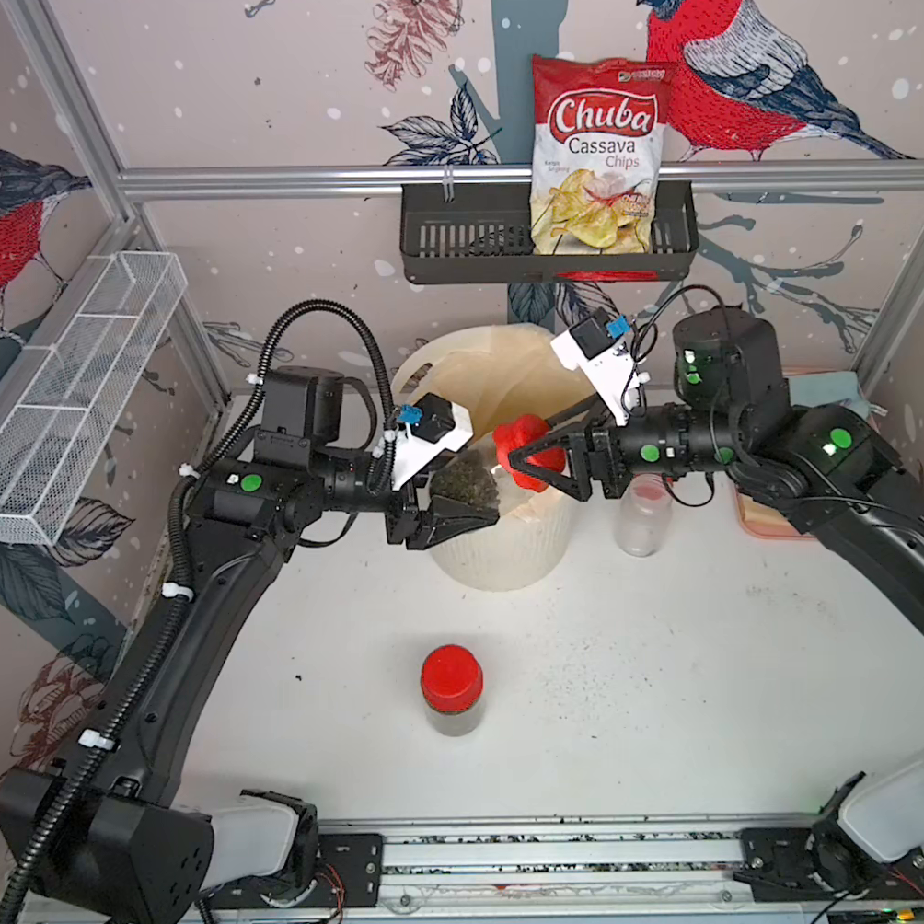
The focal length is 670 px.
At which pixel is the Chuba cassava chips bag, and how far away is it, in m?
(596, 123), 0.858 m
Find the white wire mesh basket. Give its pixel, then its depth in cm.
(67, 389), 81.1 cm
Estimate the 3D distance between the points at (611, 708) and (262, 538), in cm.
56.6
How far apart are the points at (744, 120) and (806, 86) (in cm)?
8.4
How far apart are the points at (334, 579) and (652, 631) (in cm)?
46.7
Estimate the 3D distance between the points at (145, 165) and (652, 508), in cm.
87.9
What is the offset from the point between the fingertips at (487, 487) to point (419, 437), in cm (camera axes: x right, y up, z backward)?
-5.5, 4.8, 10.2
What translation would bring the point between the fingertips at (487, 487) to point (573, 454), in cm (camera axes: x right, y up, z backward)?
7.4, 3.5, 12.4
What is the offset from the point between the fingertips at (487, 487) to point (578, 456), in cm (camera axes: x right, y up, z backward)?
7.7, 3.2, 12.7
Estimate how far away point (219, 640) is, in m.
0.46
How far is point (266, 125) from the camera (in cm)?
92.4
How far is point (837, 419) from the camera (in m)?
0.48
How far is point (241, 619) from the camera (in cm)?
48.7
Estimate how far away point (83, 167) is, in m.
0.91
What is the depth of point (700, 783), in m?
0.82
